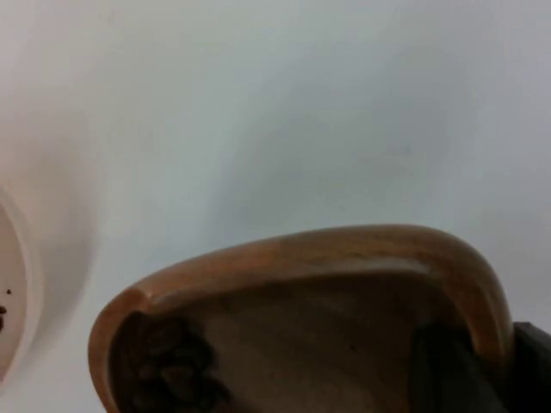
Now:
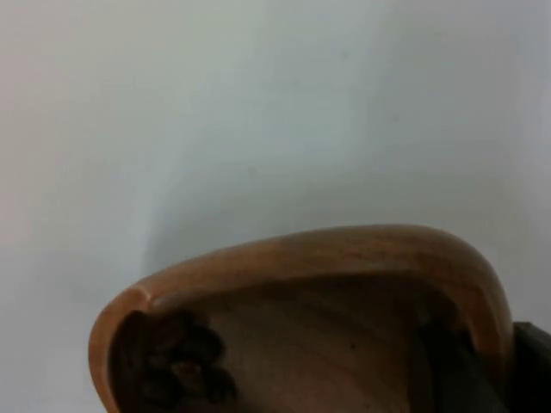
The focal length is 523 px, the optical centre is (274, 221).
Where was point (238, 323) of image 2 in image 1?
moved
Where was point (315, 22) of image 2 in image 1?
[391, 128]
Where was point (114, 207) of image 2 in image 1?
[258, 218]
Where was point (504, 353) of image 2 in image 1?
on the gripper
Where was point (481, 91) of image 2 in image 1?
[484, 180]
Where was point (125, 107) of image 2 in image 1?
[272, 161]
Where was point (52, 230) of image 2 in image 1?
[218, 226]
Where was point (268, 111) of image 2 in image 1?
[357, 174]
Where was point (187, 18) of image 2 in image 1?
[315, 115]
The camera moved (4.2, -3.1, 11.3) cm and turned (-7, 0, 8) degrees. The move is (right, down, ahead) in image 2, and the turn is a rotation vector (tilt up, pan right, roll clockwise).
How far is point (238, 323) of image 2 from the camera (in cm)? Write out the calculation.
In image 1: it moved, so can't triangulate
Depth ≈ 12.7 cm
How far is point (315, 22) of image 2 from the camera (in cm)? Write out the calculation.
In image 1: (391, 128)
Lens distortion: small
With the camera's turn undone = (391, 128) rotated by (7, 0, -8) degrees = (376, 44)
Shift in x = 376 - 315 = 61 px
Pixels from centre = 376 - 274 = 102 px
Depth = (focal length × move right - pixels from centre × move ahead) / shift = (523 × 4.2 - 102 × 11.3) / 61 = (2196.6 - 1152.6) / 61 = 1044 / 61 = 17.1 cm
